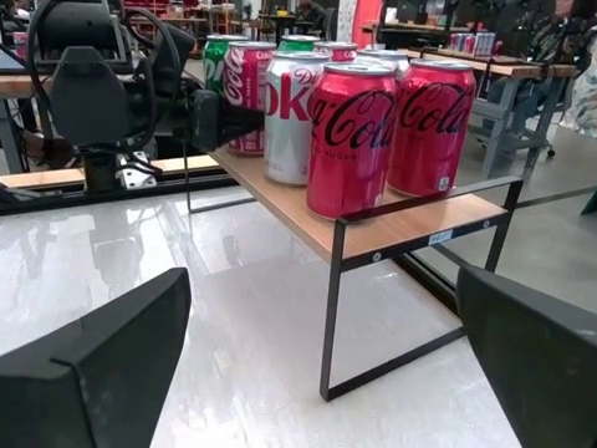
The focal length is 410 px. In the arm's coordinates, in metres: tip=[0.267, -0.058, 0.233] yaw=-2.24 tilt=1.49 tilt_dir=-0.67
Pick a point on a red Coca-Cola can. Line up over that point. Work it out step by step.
Red Coca-Cola can: pixel (353, 97)
Spot straight below the gripper: below the picture
Error right in the picture ≈ 0.036 m
Error up in the picture ≈ 0.208 m
Picture right, in the arm's axes = (cos(yaw), sin(yaw)) = (cos(-2.24), sin(-2.24)) = (-0.620, -0.784)
Picture up, in the arm's axes = (-sin(yaw), cos(yaw)) = (0.784, -0.620)
Move = error right × picture right + error up × picture up = 0.036 × (-0.620, -0.784) + 0.208 × (0.784, -0.620) = (0.141, -0.157) m
New position = tip + move = (0.267, -0.058) + (0.141, -0.157) = (0.408, -0.215) m
Length of the move = √(0.141² + (-0.157)²) = 0.211 m
Lined up to begin with (within 0.02 m)? 0.211 ≥ 0.02, so no
